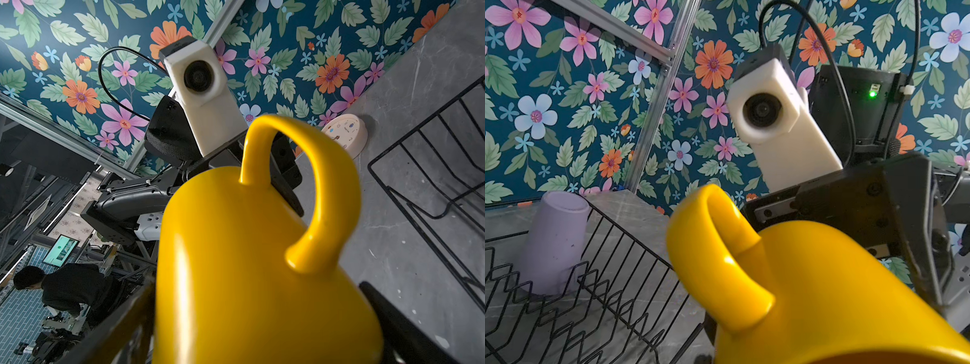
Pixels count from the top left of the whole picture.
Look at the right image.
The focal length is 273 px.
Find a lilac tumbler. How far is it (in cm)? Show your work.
Position in the image: (553, 242)
Edge pixels: (532, 295), (575, 194)
Size in pixels = √((575 − 532)² + (295 − 194)²) = 110 px
Physical size ≈ 15.3 cm
Depth = focal length × physical size / size in pixels = 273 × 15.3 / 110 = 38.0 cm
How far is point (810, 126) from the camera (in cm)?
16.6
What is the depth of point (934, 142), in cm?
61.9
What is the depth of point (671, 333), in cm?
48.7
